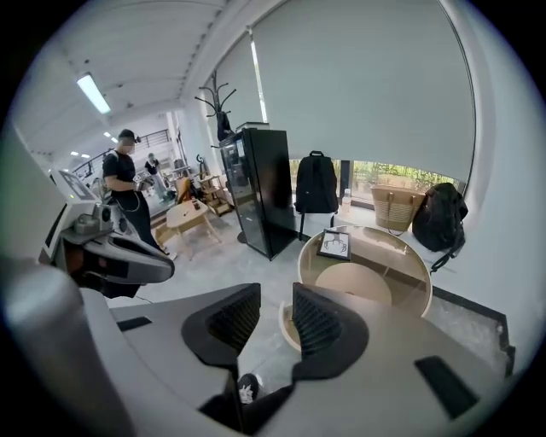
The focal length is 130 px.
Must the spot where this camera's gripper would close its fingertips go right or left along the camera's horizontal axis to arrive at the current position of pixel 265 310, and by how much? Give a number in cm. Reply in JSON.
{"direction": "left", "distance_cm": 6.7}

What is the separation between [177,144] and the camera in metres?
3.331

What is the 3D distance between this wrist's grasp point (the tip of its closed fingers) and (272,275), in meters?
1.043

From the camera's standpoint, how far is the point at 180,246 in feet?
5.236

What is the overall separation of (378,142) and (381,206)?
0.447m

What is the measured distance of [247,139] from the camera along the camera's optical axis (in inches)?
28.53

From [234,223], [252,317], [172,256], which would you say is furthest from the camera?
[234,223]

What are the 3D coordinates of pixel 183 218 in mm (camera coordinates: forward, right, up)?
(1246, -1010, 5)

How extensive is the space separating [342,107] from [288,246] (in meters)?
1.328

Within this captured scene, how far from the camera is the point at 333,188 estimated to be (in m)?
0.984

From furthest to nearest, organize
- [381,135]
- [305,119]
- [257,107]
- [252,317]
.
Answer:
[257,107] → [305,119] → [381,135] → [252,317]

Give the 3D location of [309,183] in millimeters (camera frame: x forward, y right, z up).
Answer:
(1019, 268, 288)

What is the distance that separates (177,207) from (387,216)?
2393 mm

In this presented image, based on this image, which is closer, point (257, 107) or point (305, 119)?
point (305, 119)

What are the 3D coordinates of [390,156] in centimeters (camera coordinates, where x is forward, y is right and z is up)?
(66.5, 77.7, 42.8)

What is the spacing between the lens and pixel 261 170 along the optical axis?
0.863 m

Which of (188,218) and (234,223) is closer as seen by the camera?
(188,218)

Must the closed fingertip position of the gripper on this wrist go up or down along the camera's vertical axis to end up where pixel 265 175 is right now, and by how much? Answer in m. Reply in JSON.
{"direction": "up", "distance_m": 0.369}

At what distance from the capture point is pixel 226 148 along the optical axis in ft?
2.933

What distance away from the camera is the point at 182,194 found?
6.518 feet

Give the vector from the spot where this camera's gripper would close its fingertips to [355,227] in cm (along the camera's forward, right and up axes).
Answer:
(62.9, 49.8, 0.3)

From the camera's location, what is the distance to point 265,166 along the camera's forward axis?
2.897 ft

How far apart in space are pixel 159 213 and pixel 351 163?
4.010 m

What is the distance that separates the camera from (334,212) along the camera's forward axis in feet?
3.209

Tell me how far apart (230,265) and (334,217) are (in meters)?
1.061

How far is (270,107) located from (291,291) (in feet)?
5.771

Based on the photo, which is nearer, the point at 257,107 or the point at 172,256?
the point at 257,107
